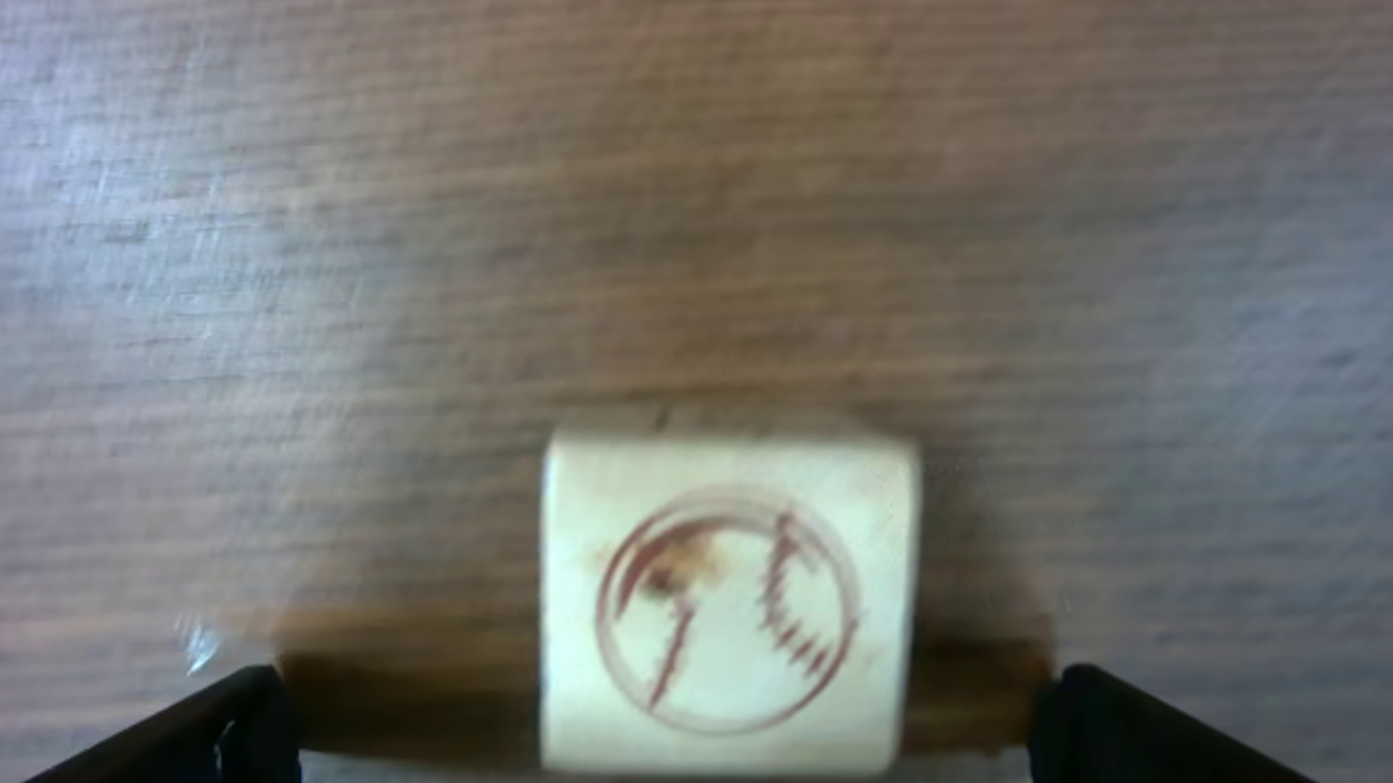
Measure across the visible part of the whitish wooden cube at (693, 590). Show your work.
Physical size ≈ 3.1 cm
Opposite edges: (543, 590), (912, 590)
Size in pixels = 912 - 543 = 369 px
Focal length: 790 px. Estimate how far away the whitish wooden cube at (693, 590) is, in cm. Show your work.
Depth = focal length * physical size / size in pixels = 790 * 3.1 / 369 = 6.6 cm
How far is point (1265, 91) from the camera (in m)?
0.09
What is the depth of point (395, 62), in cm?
8.7
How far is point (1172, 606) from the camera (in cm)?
9.8
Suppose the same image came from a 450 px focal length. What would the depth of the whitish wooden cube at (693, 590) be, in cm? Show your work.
Depth = focal length * physical size / size in pixels = 450 * 3.1 / 369 = 3.8 cm
